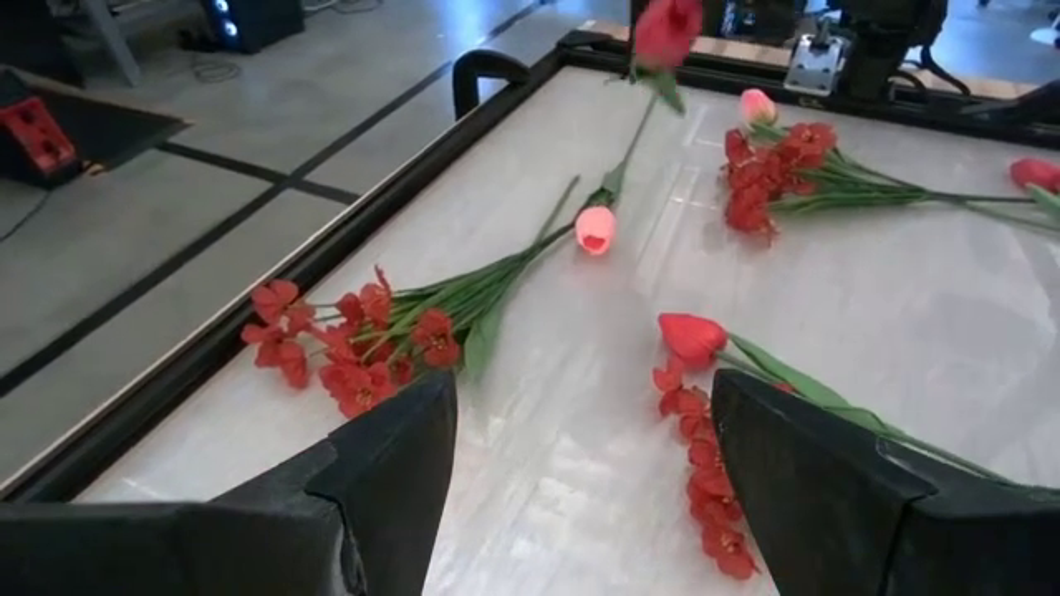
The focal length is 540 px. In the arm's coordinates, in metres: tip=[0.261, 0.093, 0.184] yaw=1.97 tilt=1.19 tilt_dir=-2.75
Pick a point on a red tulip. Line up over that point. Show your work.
Red tulip: at (693, 336)
Going straight down, the gripper lands: below the picture
Gap right in the picture ≈ 0.090 m
Gap up in the picture ≈ 0.168 m
Picture right, in the arm's axes = (cos(yaw), sin(yaw)) = (cos(1.97), sin(1.97)) = (-0.389, 0.921)
Picture up, in the arm's axes = (-sin(yaw), cos(yaw)) = (-0.921, -0.389)
Move = gap right × picture right + gap up × picture up = 0.090 × (-0.389, 0.921) + 0.168 × (-0.921, -0.389) = (-0.190, 0.018) m
Target = tip + move = (0.261, 0.093) + (-0.190, 0.018) = (0.071, 0.111) m
Length of the move = √((-0.190)² + 0.018²) = 0.191 m
Lined up before the move (within 0.02 m)? 0.191 ≥ 0.02, so no
